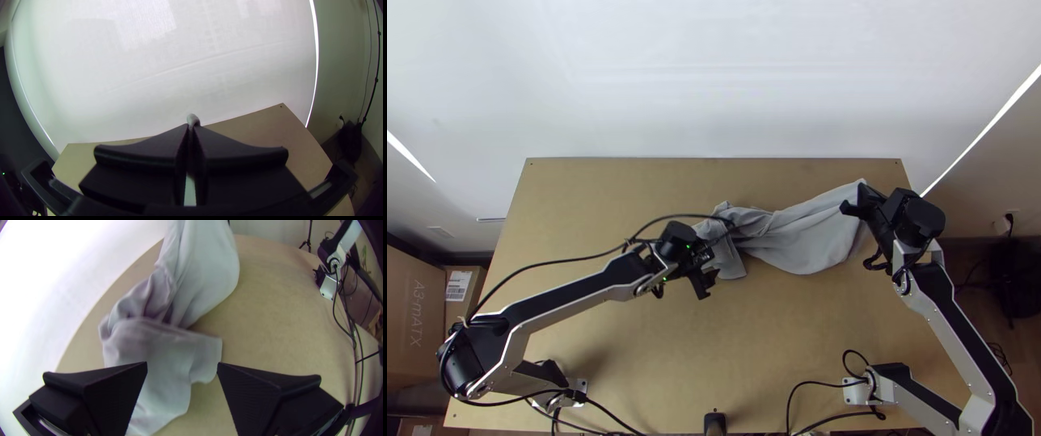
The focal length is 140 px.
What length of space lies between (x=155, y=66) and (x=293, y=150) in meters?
0.473

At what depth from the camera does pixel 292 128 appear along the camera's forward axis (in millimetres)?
320

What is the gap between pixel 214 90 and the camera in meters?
0.454

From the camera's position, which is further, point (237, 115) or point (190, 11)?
point (237, 115)

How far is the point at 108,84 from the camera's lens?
0.441 metres

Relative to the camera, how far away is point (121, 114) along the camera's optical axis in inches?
19.40

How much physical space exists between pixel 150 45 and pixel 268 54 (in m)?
0.393

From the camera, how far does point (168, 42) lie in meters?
0.390

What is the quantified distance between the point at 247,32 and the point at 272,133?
317mm

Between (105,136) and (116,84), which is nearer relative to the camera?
(116,84)

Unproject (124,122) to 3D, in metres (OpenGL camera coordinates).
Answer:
(-0.268, -0.126, -0.505)

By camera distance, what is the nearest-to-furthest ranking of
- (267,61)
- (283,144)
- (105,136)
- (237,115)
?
(283,144) → (267,61) → (237,115) → (105,136)

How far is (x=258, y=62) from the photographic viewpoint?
16.39 inches

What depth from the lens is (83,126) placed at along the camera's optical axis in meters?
0.524

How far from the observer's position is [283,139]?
301 millimetres

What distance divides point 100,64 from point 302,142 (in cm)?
68.7

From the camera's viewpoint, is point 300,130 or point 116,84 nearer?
point 300,130

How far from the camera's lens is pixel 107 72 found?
42.2 cm

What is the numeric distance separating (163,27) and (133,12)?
0.111 meters

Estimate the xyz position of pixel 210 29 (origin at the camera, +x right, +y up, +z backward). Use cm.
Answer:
(6.1, 18.2, -37.6)

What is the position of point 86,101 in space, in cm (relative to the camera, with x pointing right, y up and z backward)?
(-45.2, -4.8, -46.9)

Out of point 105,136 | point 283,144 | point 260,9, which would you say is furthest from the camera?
point 105,136

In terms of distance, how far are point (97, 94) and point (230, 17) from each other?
55.4cm
